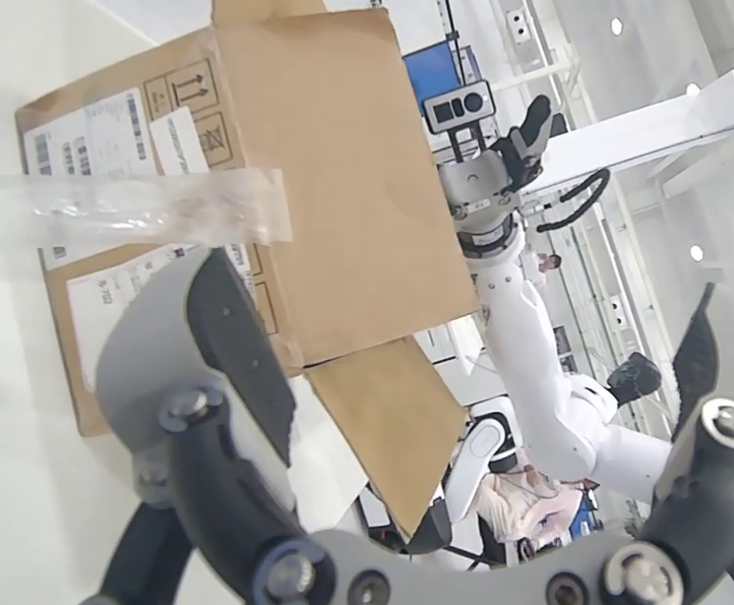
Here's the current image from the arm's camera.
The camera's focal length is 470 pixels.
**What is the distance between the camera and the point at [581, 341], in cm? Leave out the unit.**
600.2

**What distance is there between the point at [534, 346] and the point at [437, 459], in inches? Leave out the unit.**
7.9

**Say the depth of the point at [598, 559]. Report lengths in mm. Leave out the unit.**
60

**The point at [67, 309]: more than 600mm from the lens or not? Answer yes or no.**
No.

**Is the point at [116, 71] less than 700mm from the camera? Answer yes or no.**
Yes.

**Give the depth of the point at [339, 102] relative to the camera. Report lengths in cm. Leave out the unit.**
31.8

